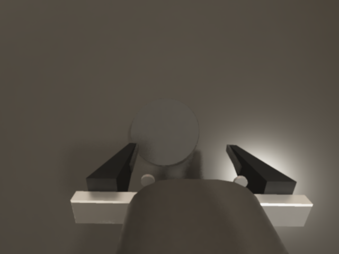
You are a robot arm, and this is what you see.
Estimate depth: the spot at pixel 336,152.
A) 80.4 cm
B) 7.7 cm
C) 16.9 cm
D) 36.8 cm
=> C)
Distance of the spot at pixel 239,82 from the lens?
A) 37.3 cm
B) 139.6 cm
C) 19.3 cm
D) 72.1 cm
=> C)
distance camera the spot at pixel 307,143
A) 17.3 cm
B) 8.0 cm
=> A)
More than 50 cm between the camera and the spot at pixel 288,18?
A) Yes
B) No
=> B)
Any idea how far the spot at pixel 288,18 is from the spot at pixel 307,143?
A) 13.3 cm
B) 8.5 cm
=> A)
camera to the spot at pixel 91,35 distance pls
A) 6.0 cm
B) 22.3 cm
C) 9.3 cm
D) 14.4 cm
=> B)
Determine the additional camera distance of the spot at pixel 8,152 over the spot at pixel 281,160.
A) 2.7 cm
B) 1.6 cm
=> A)
